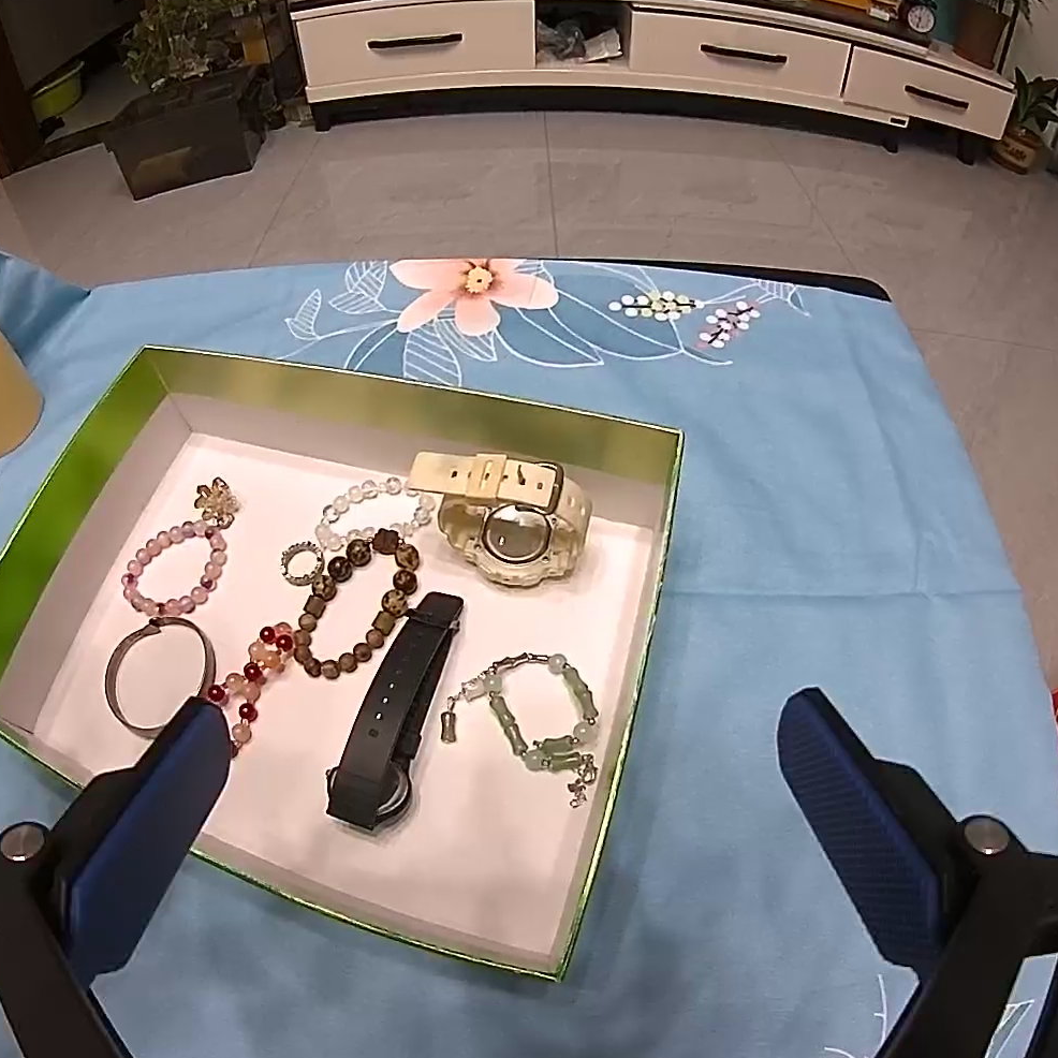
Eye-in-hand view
Spin the picture a full turn in its own plane. Which side of the gold brooch is the cream watch at [520, 531] on then, left or right?
right
If the gold brooch slid sideways at a constant speed, which way, left or right, would get it out of the photo sooner?
left
